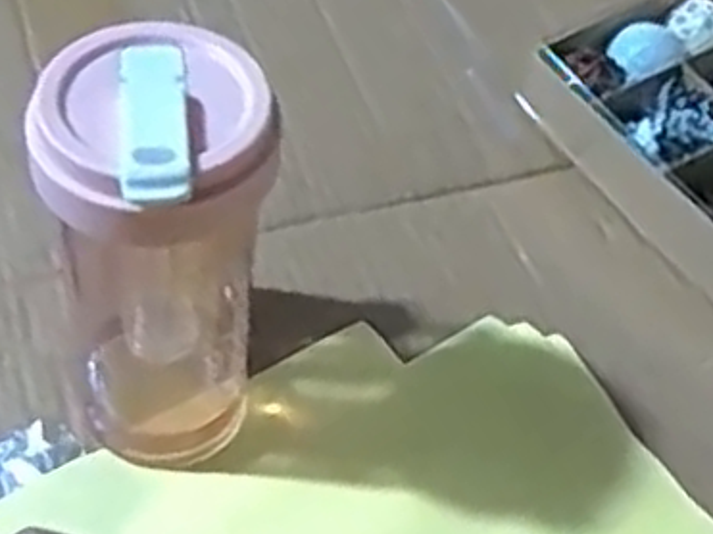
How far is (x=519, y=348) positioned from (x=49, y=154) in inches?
9.94

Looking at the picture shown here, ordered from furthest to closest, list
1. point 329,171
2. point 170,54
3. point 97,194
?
1. point 329,171
2. point 170,54
3. point 97,194

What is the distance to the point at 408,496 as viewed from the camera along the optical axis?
49.5 centimetres

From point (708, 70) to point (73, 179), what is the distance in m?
0.40

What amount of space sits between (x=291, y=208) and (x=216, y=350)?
0.511 feet

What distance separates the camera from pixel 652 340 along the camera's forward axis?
568 millimetres

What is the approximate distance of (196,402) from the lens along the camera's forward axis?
0.50 m

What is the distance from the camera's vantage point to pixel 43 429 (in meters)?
0.51

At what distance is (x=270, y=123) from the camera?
1.292ft

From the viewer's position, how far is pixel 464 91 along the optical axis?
2.139ft

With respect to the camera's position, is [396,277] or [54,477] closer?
[54,477]

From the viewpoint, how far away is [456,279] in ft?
1.89

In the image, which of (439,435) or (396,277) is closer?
(439,435)

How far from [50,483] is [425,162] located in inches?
9.96

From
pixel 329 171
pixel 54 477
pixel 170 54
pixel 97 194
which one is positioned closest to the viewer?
pixel 97 194

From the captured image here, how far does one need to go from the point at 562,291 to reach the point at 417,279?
0.222 feet

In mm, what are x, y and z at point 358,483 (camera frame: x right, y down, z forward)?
(0, 88, 497)

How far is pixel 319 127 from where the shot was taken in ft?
2.08

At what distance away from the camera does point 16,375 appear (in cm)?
52.7

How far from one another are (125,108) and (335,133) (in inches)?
10.03

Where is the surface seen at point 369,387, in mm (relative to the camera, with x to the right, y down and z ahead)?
(5, 53, 534)

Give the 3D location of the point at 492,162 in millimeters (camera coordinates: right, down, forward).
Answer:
(69, -54, 629)
